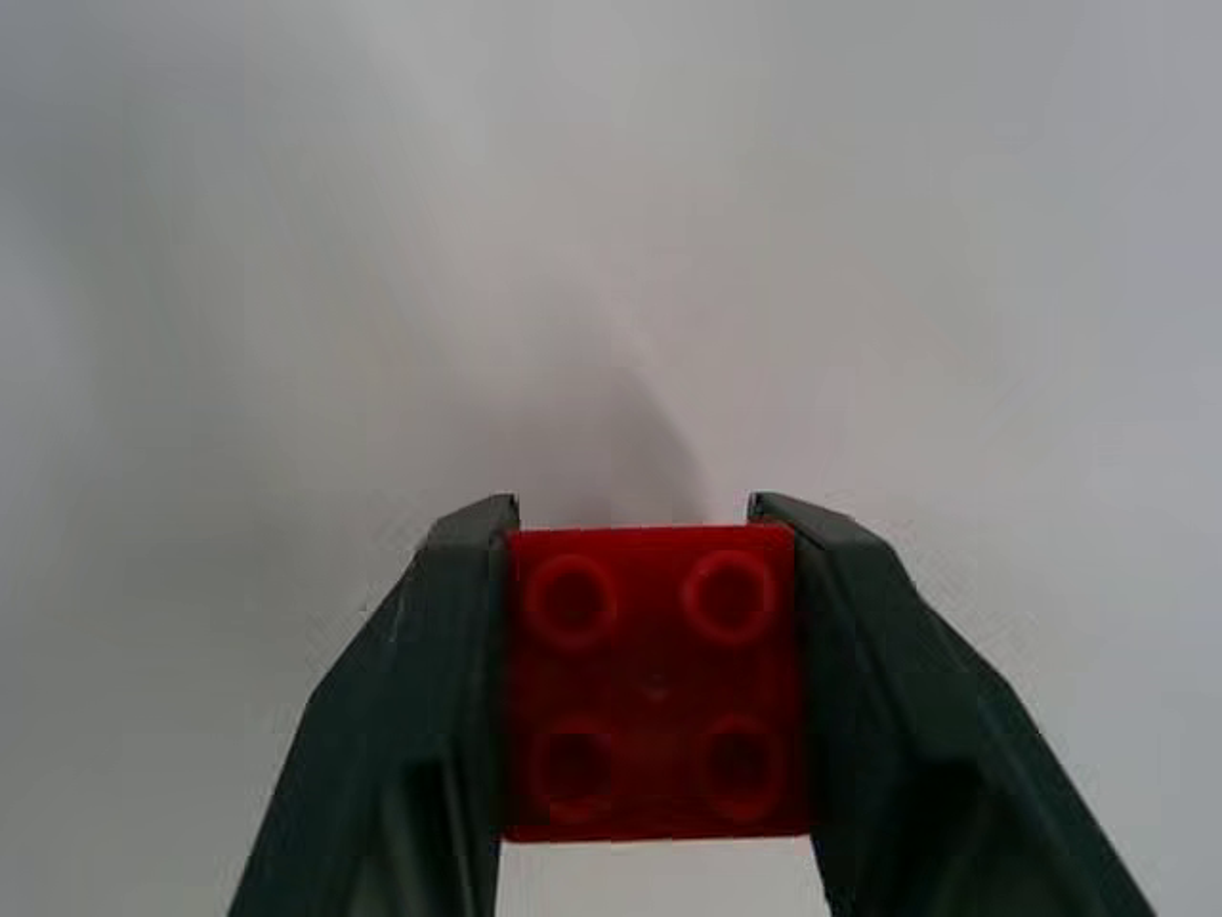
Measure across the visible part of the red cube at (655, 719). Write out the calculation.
Real size ≈ 3.0 cm
Edge pixels: (651, 528), (658, 839)
Size in pixels = √((658 − 651)² + (839 − 528)²) = 311 px
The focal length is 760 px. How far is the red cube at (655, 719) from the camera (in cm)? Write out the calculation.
Depth = focal length × real size ÷ size in pixels = 760 × 3.0 ÷ 311 = 7.3 cm
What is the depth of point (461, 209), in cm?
13.3
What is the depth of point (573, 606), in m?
0.076
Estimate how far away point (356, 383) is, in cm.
12.7
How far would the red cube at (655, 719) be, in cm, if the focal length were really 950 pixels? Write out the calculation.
Depth = focal length × real size ÷ size in pixels = 950 × 3.0 ÷ 311 = 9.2 cm
